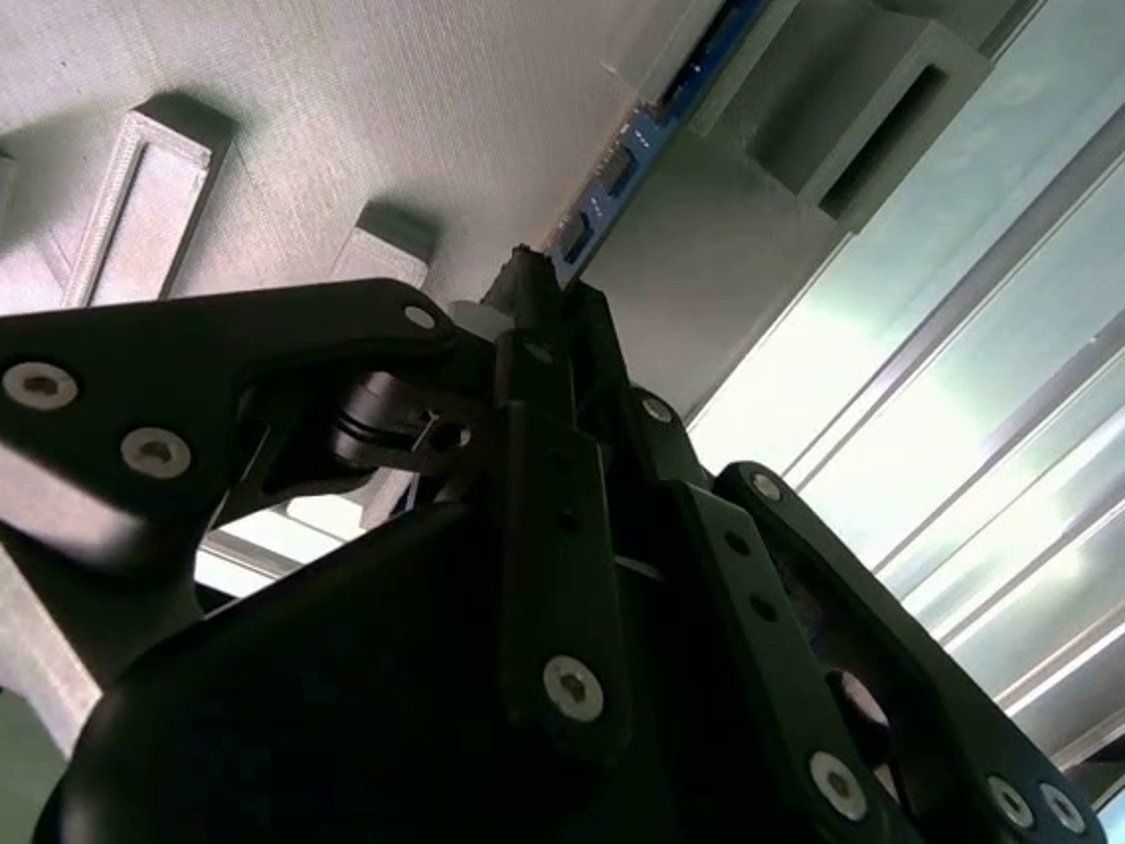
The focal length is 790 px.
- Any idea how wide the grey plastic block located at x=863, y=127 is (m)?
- 0.022 meters
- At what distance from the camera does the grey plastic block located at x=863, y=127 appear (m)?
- 0.136 meters
